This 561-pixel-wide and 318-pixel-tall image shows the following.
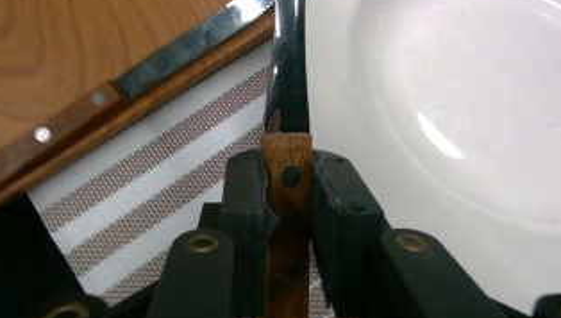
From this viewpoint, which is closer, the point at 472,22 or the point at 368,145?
the point at 368,145

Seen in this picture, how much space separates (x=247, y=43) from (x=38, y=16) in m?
0.107

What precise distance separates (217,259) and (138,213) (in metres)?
0.110

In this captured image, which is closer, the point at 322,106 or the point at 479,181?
the point at 322,106

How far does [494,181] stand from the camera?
171mm

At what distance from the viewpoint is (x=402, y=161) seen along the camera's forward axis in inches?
6.17

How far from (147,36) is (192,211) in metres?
0.089

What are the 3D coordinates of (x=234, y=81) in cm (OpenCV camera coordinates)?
(-2.2, -3.7, 18.4)

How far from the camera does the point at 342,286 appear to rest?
0.253 feet

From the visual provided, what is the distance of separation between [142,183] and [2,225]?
0.061 meters

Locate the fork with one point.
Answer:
(286, 52)

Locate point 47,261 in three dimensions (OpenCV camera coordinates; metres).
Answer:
(-0.097, 0.043, 0.154)

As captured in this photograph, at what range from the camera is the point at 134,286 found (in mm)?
153

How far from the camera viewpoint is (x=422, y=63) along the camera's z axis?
0.187 meters

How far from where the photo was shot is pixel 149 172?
6.62 inches

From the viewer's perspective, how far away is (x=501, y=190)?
170mm

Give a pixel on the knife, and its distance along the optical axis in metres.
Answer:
(97, 97), 0.164 metres

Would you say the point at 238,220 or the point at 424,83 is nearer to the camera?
the point at 238,220

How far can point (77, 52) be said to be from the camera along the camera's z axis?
0.179m
